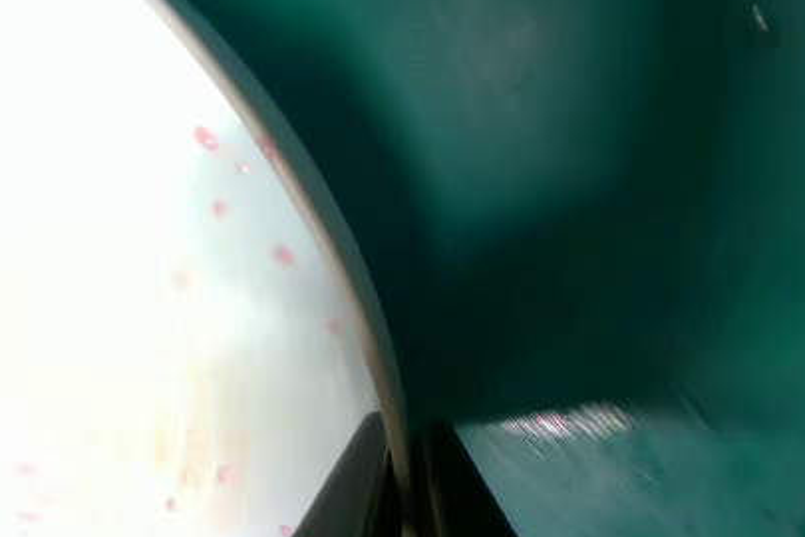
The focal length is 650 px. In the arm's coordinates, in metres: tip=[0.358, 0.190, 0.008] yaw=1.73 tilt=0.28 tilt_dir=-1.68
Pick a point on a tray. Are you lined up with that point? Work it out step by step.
Tray: pixel (728, 156)
Spot straight below the gripper: (424, 396)
Gap right in the picture: about 0.039 m
Gap up in the picture: about 0.044 m
Picture right, in the arm's axes = (cos(yaw), sin(yaw)) = (cos(1.73), sin(1.73)) = (-0.159, 0.987)
Picture up, in the arm's axes = (-sin(yaw), cos(yaw)) = (-0.987, -0.159)
Move = gap right * picture right + gap up * picture up = 0.039 * (-0.159, 0.987) + 0.044 * (-0.987, -0.159) = (-0.050, 0.031) m
Goal = tip + move = (0.358, 0.190) + (-0.050, 0.031) = (0.308, 0.221) m
Distance to move = sqrt((-0.050)^2 + 0.031^2) = 0.059 m
Lined up (within 0.02 m)? 0.059 >= 0.02, so no
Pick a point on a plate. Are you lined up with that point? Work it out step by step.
Plate: pixel (34, 255)
Spot straight below the gripper: (424, 396)
Gap right in the picture: about -0.072 m
Gap up in the picture: about 0.019 m
Picture right, in the arm's axes = (cos(yaw), sin(yaw)) = (cos(1.73), sin(1.73)) = (-0.159, 0.987)
Picture up, in the arm's axes = (-sin(yaw), cos(yaw)) = (-0.987, -0.159)
Move = gap right * picture right + gap up * picture up = -0.072 * (-0.159, 0.987) + 0.019 * (-0.987, -0.159) = (-0.007, -0.074) m
Goal = tip + move = (0.358, 0.190) + (-0.007, -0.074) = (0.351, 0.116) m
Distance to move = sqrt((-0.007)^2 + (-0.074)^2) = 0.074 m
Lined up (within 0.02 m)? 0.074 >= 0.02, so no
